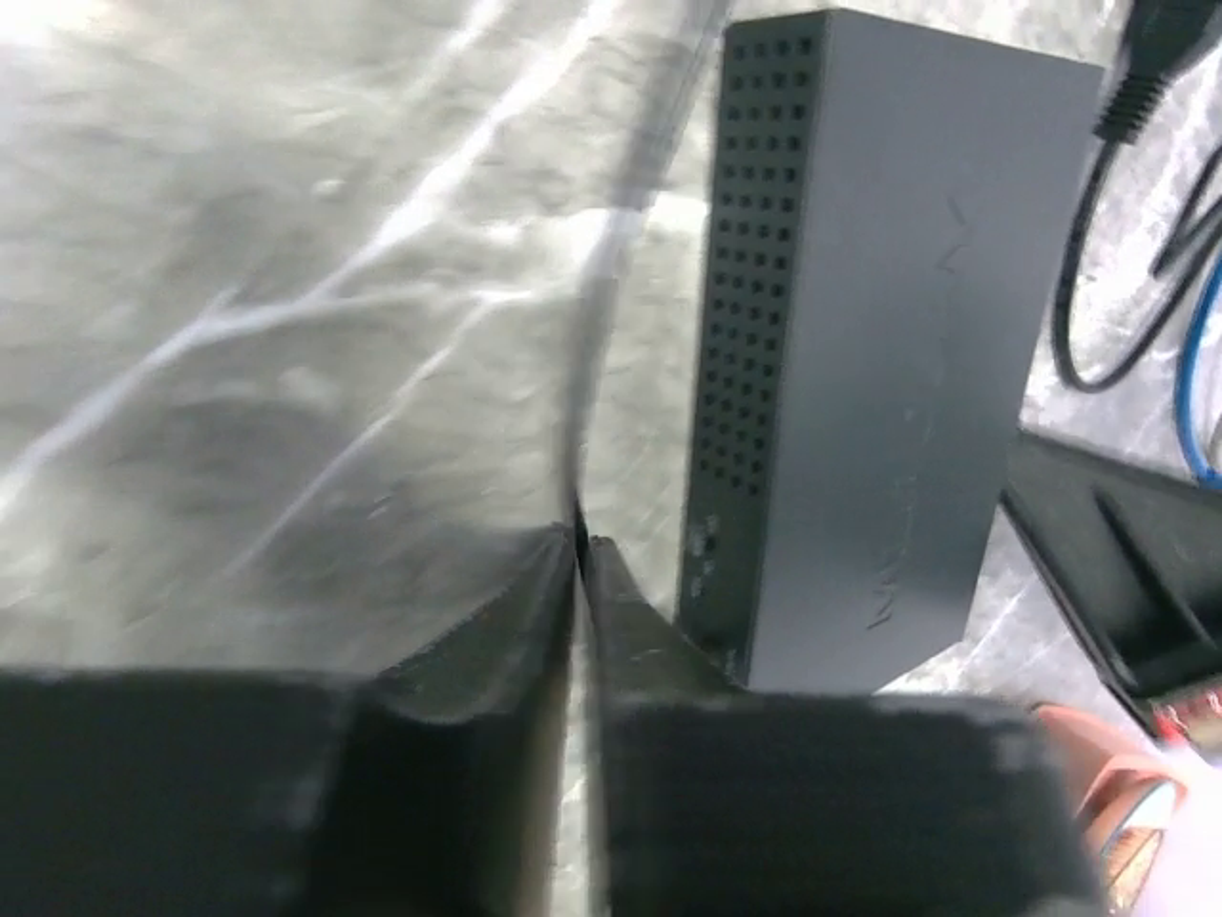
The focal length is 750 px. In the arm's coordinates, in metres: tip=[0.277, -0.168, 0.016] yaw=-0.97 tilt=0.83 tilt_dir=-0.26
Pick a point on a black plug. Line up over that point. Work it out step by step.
Black plug: pixel (1169, 33)
Spot straight below the gripper: (563, 542)
Error right in the picture ~ 0.201 m
Error up in the picture ~ 0.109 m
Picture right, in the arm's axes = (cos(yaw), sin(yaw)) = (cos(-0.97), sin(-0.97)) = (0.565, -0.825)
Picture up, in the arm's axes = (-sin(yaw), cos(yaw)) = (0.825, 0.565)
Move = error right * picture right + error up * picture up = 0.201 * (0.565, -0.825) + 0.109 * (0.825, 0.565) = (0.203, -0.104) m
Target = tip + move = (0.277, -0.168) + (0.203, -0.104) = (0.480, -0.272) m
Length of the move = sqrt(0.203**2 + (-0.104)**2) = 0.228 m
Lined up before moving (within 0.02 m)? 0.228 >= 0.02, so no
